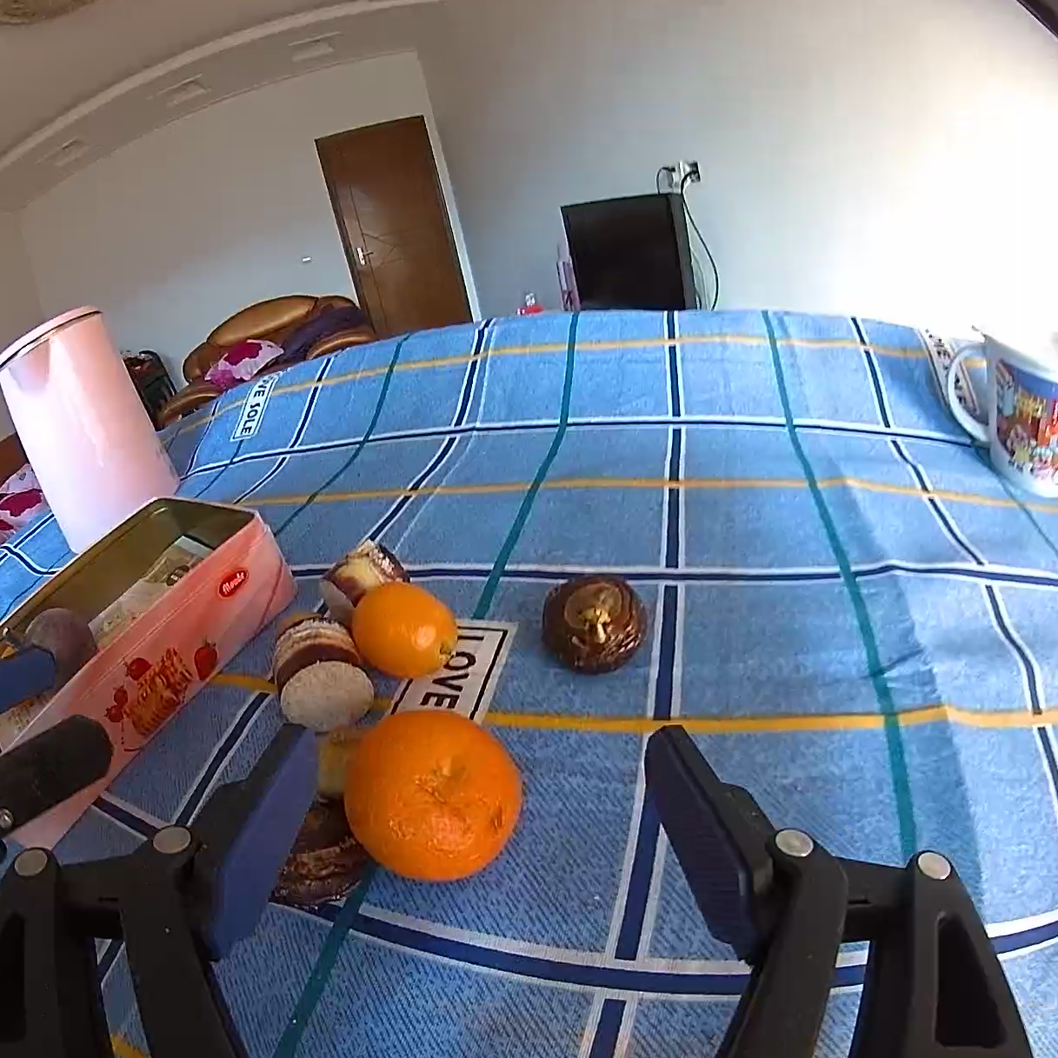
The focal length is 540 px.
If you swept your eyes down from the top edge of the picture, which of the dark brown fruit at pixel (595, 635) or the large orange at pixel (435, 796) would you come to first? the dark brown fruit
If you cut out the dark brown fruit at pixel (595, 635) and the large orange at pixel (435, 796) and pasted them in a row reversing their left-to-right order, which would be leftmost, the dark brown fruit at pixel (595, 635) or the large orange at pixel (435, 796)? the dark brown fruit
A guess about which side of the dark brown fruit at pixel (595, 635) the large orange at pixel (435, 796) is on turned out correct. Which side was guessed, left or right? left
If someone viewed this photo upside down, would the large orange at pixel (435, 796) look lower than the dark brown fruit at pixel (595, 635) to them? no
